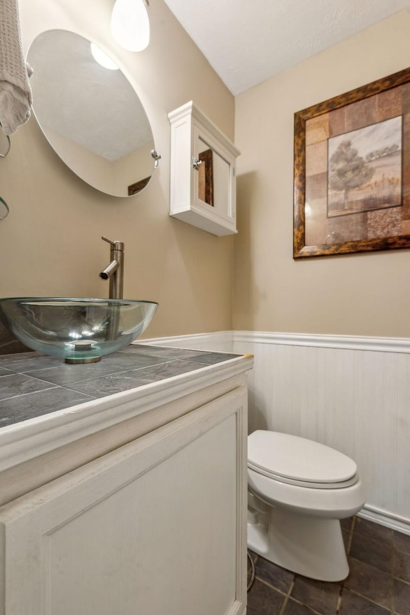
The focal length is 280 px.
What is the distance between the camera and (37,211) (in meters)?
0.76

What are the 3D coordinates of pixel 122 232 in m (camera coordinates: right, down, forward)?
(-0.29, -0.27, 0.99)

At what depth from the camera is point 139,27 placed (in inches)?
37.2

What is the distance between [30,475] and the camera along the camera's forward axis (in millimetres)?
277

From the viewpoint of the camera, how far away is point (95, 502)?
0.33m

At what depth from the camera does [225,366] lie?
576 millimetres

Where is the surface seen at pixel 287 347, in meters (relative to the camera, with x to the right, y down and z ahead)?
(0.44, 0.21, 1.49)

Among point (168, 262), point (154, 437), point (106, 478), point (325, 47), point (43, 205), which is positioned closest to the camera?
point (106, 478)

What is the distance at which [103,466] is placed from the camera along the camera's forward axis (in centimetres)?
34

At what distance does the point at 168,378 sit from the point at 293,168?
1449 mm

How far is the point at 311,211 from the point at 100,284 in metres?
1.11

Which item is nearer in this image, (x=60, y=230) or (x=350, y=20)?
(x=60, y=230)

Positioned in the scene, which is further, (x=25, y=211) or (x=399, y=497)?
(x=399, y=497)

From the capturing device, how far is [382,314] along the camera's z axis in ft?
4.16

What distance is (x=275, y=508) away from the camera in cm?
106

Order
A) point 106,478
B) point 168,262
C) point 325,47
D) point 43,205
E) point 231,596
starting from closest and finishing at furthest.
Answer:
1. point 106,478
2. point 231,596
3. point 43,205
4. point 168,262
5. point 325,47

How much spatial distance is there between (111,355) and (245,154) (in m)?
1.50

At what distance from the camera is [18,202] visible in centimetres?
72

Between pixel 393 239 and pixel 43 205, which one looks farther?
pixel 393 239

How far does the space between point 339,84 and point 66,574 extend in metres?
1.94

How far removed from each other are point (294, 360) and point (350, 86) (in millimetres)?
1379

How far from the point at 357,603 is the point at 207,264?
139 centimetres

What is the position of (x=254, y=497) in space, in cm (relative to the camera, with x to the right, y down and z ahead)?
(21, 81, 118)
